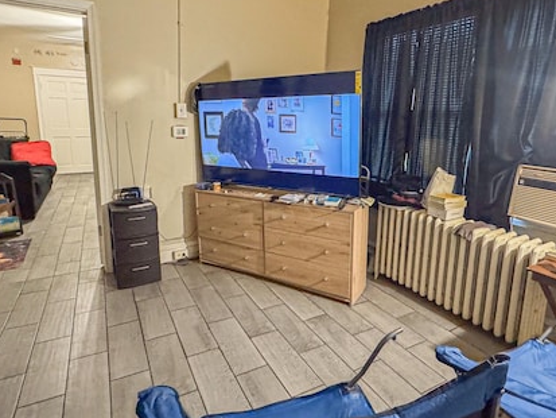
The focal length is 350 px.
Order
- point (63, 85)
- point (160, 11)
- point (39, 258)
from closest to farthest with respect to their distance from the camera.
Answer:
point (160, 11) < point (39, 258) < point (63, 85)

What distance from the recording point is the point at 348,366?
1962 mm

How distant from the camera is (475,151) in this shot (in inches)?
87.0

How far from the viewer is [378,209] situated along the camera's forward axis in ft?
9.20

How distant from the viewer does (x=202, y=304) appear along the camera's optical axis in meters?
2.60

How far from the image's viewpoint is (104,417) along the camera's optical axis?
167 cm

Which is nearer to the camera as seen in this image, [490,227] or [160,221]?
[490,227]

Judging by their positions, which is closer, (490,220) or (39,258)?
(490,220)

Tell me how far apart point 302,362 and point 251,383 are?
1.02ft

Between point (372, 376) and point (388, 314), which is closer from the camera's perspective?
point (372, 376)

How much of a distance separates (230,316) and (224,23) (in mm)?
2458

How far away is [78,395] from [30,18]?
5.12 metres

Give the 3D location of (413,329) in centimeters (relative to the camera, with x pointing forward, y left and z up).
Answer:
(227, -86, -75)

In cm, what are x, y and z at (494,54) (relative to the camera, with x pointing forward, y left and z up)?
(205, -132, 94)

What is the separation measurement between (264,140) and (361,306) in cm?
146

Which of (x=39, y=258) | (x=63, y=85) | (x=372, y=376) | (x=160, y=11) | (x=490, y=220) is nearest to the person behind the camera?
(x=372, y=376)

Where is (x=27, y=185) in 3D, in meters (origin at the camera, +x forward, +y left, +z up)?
(4.35, 3.03, 0.31)

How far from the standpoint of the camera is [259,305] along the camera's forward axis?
2.58m

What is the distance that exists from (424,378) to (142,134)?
2.66m

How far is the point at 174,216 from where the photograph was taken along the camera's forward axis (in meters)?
3.27

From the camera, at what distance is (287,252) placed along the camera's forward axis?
2.75 m

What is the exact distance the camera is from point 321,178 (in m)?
2.68

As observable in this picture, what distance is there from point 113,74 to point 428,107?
2.43 metres
